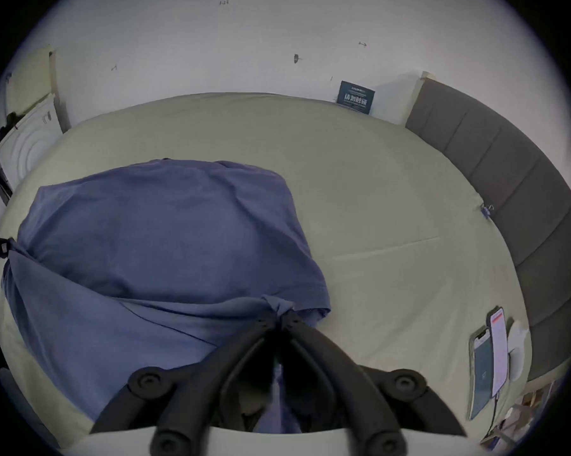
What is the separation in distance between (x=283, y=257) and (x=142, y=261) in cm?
14.1

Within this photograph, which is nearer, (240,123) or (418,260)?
(418,260)

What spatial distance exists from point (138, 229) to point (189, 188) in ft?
0.252

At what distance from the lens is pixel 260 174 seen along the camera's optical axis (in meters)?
0.207

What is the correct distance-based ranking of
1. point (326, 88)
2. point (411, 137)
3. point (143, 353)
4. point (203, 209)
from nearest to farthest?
point (143, 353), point (203, 209), point (411, 137), point (326, 88)

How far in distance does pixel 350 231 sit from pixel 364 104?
0.837m

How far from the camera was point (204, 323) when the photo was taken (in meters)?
0.119

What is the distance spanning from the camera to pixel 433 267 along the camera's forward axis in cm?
18.1

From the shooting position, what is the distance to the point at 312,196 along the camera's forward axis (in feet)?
0.739

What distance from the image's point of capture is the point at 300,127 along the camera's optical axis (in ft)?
1.229

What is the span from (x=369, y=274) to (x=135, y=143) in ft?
1.614

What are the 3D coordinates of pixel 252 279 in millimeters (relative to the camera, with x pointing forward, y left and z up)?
(146, 28, -43)

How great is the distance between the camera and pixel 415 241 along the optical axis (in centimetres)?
20.3

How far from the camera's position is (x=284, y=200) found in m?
0.191

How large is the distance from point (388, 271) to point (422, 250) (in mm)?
77

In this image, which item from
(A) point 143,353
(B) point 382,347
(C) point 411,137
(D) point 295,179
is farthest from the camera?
(C) point 411,137

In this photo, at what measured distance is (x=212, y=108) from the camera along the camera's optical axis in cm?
43.6

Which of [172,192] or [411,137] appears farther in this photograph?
[411,137]

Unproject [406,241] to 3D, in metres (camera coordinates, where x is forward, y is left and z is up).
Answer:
(0.201, -0.158, -0.017)

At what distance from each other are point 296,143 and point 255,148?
8.2cm

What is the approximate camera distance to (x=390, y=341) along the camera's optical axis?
0.128 meters

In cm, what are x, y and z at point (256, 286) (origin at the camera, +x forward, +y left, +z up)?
(14.2, 2.3, -4.8)

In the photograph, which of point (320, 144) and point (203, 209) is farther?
point (320, 144)
